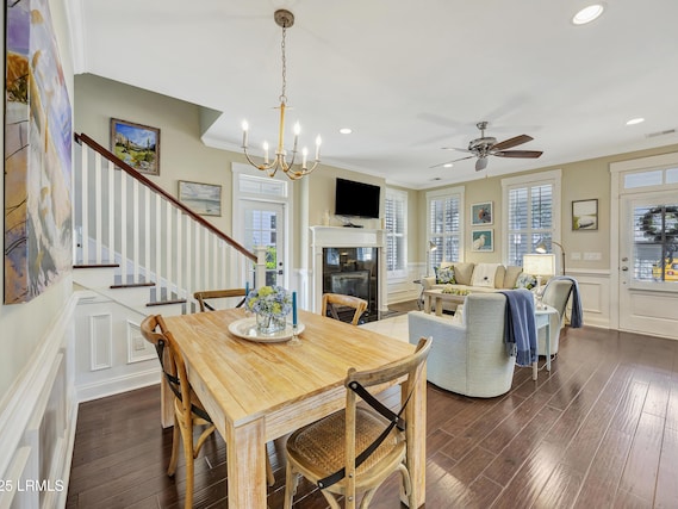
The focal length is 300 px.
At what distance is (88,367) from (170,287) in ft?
2.78

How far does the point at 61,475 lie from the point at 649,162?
6696 mm

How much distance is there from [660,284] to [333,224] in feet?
15.8

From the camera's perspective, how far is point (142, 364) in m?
2.77

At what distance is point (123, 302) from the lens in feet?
8.61

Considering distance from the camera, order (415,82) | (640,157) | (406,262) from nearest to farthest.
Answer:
(415,82), (640,157), (406,262)

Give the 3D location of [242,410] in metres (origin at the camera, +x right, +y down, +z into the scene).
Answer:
(-0.30, 0.49, 0.95)

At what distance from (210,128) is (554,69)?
358cm

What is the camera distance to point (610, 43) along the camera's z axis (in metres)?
2.07

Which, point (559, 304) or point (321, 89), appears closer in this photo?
point (321, 89)

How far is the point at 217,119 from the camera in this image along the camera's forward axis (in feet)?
11.5

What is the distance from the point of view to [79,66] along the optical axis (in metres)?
2.39

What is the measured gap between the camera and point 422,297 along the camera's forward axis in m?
5.57

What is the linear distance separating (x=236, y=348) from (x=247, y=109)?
2.67 metres

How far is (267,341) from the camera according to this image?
159cm

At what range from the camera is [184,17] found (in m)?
1.97

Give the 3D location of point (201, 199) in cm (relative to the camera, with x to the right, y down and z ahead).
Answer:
(-180, -72, 405)

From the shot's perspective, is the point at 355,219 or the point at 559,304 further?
the point at 355,219

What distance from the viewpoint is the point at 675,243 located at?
388 centimetres

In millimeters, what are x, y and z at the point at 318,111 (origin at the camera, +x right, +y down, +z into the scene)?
(-214, -1543, 3266)

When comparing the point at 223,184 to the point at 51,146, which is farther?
the point at 223,184

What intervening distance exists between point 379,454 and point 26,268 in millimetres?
1332

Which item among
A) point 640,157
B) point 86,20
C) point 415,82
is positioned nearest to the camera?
point 86,20
